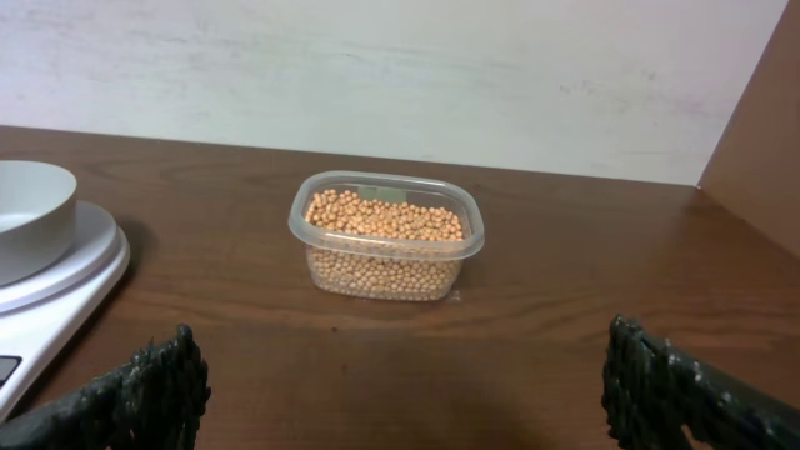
Operator: Starting from the centre of the picture, which direction leads toward the bowl near column 38, row 185, right or left?
Robot: left
Operator: Which way should the white scale near column 48, row 301 slide to reach the farther side edge of the photo, right or left?
Robot: right
